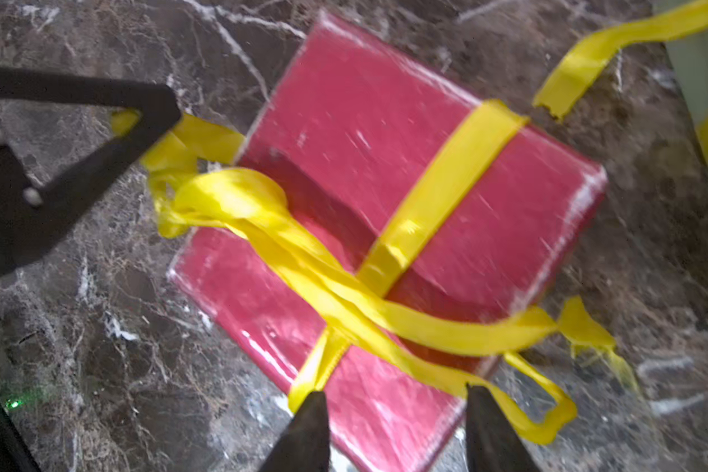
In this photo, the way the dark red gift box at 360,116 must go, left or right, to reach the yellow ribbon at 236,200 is left.
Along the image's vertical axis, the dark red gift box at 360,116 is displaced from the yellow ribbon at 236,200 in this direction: up.
